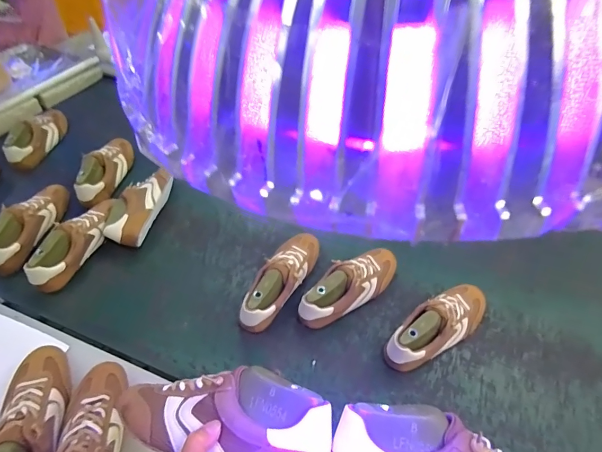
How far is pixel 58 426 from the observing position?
1.751 feet

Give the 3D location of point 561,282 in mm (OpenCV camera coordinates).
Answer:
(582, 126, 828)

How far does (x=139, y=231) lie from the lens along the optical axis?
0.835 m

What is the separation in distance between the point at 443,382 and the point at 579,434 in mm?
232

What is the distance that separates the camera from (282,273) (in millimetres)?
718

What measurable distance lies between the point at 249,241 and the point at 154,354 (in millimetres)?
320

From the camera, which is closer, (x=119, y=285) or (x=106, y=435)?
(x=106, y=435)

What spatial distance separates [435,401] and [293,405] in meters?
0.407

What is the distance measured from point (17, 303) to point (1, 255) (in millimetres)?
103

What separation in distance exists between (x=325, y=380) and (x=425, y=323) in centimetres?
20.7

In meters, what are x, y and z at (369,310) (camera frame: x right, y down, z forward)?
(0.142, 0.177, 0.776)

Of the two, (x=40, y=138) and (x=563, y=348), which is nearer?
(x=563, y=348)

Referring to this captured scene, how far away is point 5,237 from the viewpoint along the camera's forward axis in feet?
2.515

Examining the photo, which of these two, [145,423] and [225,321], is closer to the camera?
[145,423]

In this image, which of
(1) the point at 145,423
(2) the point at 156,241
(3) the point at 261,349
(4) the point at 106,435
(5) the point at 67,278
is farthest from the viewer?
(2) the point at 156,241

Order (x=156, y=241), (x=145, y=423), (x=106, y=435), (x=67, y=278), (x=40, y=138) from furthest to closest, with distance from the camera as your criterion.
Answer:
(x=40, y=138), (x=156, y=241), (x=67, y=278), (x=106, y=435), (x=145, y=423)

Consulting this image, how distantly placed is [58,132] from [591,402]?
1462mm

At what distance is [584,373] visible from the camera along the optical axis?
0.713m

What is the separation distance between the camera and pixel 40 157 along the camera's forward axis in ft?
3.462

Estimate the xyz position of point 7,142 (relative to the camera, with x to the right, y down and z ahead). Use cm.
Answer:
(-76.4, -21.7, 96.6)

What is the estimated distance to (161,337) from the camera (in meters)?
0.729

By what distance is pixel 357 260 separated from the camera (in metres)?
0.784

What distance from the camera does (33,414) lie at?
50.4 cm
